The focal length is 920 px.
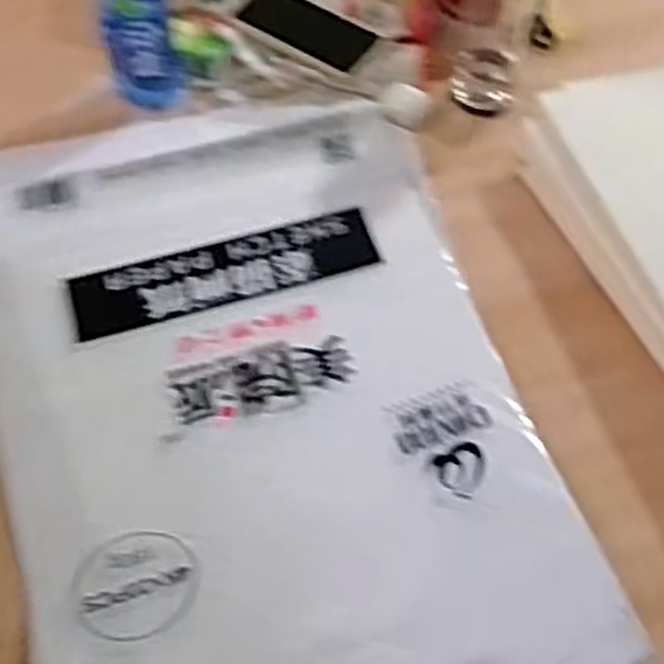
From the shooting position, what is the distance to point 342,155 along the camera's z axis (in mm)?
906

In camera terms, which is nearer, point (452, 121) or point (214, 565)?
point (214, 565)

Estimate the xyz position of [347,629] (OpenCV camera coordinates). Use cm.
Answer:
(1.3, 21.3, 67.6)

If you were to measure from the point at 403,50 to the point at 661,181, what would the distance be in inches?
13.04

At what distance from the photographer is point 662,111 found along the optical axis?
1012 mm

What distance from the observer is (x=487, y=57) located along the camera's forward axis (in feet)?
3.059

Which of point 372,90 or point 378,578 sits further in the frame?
point 372,90

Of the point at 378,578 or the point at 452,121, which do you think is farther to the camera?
the point at 452,121

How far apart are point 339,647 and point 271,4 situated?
0.680 metres

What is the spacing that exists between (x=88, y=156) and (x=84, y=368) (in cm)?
23.6

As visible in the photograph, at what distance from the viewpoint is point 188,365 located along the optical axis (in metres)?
0.790

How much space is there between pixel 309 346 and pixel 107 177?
0.265 metres

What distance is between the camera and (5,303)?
2.691 ft

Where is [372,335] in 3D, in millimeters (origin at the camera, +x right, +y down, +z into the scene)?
(37, 2, 805)

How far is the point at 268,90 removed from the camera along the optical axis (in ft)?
3.153

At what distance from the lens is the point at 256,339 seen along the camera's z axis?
80.5cm

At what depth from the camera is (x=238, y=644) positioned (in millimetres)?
671

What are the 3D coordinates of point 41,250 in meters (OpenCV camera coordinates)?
(-0.255, -0.074, 0.845)

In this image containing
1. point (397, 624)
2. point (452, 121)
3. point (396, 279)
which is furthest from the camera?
point (452, 121)

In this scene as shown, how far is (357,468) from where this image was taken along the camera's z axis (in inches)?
28.99

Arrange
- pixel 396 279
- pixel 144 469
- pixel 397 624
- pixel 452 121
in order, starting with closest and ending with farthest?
pixel 397 624
pixel 144 469
pixel 396 279
pixel 452 121

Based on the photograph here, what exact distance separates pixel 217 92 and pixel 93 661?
560 mm

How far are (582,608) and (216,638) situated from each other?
0.260 metres
